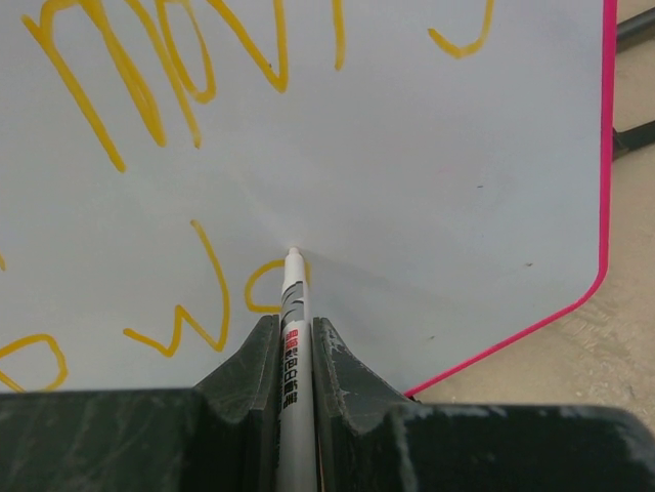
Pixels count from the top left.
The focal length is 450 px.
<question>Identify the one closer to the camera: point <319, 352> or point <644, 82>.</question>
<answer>point <319, 352></answer>
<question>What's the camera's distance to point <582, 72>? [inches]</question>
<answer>7.3</answer>
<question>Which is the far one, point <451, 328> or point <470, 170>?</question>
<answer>point <451, 328></answer>
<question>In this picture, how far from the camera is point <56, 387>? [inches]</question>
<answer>7.8</answer>
